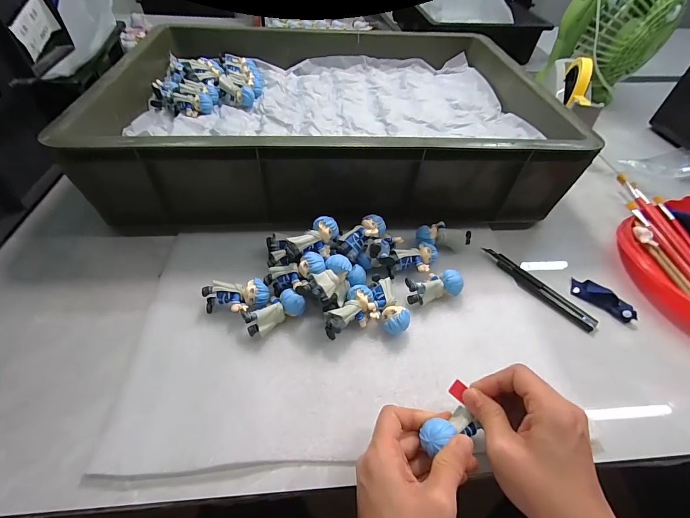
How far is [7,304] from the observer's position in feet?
1.119

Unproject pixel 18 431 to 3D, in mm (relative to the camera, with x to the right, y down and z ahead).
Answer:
(-267, 141, 275)

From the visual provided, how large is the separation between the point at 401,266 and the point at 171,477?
0.282 metres

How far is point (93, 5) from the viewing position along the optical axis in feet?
1.626

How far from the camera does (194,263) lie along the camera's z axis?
38.9 cm

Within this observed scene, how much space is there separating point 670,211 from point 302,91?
58.1cm

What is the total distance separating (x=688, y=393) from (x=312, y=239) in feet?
1.261

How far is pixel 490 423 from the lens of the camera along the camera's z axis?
243mm

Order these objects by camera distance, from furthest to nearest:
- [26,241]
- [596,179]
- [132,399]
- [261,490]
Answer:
[596,179]
[26,241]
[132,399]
[261,490]

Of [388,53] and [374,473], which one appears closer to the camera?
[374,473]

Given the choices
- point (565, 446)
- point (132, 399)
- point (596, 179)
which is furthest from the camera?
point (596, 179)

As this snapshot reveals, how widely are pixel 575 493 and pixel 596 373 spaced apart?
17.5 centimetres

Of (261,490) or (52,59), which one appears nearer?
(261,490)

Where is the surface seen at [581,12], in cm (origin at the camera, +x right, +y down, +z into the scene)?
(43.1, -45.0, 61.1)

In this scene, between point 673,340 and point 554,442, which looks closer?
point 554,442

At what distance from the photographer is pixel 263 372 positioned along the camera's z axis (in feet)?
1.027

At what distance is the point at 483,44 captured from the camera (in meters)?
0.608

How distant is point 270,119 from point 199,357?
36.2 cm

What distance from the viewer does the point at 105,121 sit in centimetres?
41.1

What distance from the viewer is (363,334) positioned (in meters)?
0.341

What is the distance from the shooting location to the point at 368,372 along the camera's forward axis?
1.036 feet

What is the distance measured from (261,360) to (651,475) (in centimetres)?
50.4

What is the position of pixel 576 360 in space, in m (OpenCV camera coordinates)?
(0.234, 0.103, 0.339)
